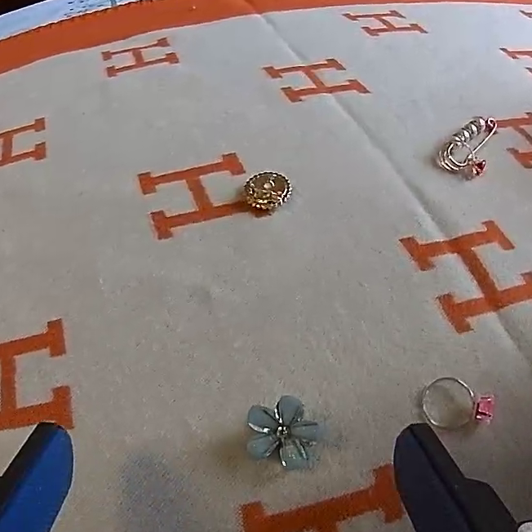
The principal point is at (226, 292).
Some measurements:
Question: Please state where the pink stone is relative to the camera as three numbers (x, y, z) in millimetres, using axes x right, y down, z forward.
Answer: (71, 32, 142)

